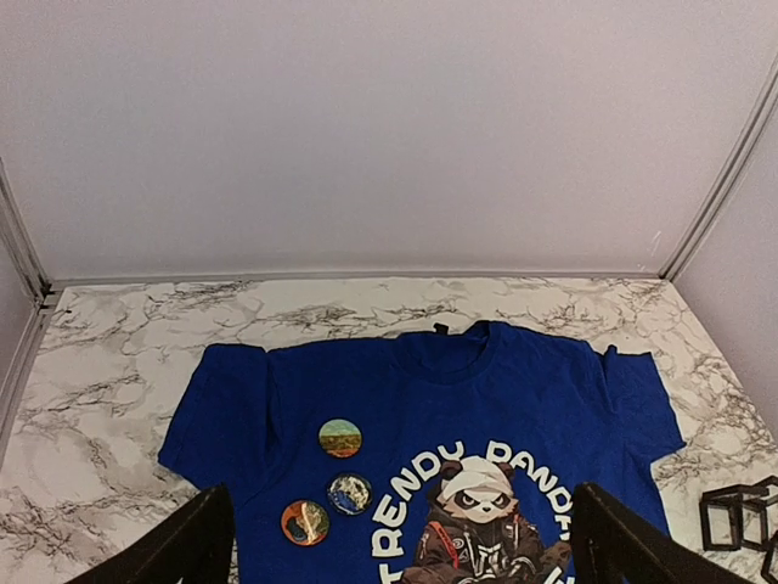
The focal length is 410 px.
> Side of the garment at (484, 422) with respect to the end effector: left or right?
right
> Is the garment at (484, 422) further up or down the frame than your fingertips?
up
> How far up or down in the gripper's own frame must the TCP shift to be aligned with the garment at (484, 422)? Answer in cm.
down: 22.1 cm
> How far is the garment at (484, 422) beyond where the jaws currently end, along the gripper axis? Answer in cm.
28.1 cm
